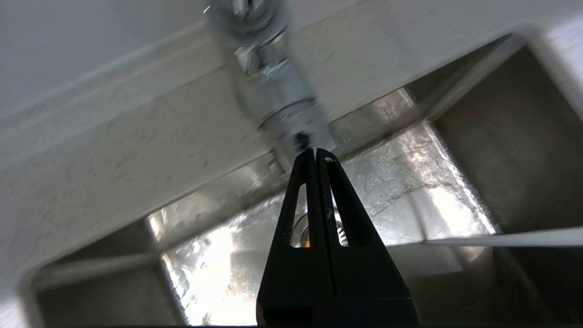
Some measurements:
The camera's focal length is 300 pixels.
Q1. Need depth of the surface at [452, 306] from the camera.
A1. Maybe 43.2 cm.

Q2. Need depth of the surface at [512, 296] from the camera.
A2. Maybe 42.5 cm.

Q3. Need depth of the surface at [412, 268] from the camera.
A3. Maybe 45.1 cm.

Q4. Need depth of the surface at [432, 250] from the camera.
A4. Maybe 45.2 cm.

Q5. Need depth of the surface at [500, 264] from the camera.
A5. Maybe 43.4 cm.

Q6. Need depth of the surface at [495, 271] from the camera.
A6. Maybe 43.6 cm.

